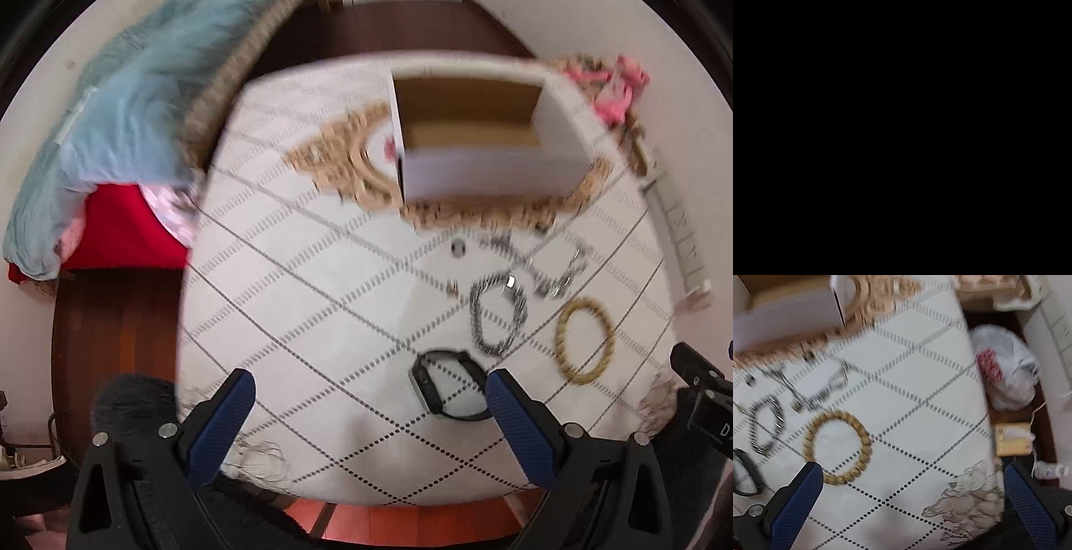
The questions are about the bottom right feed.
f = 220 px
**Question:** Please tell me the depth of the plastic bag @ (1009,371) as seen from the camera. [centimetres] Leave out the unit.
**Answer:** 54.7

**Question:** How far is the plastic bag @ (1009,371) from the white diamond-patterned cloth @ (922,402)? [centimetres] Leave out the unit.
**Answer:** 43.1

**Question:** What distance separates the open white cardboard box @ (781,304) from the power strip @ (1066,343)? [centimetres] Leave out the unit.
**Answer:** 68.7

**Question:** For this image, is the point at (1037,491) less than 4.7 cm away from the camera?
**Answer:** no

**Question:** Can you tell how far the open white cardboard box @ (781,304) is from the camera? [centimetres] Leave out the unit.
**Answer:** 18.5

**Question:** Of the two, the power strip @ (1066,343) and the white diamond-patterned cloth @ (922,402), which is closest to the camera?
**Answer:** white diamond-patterned cloth

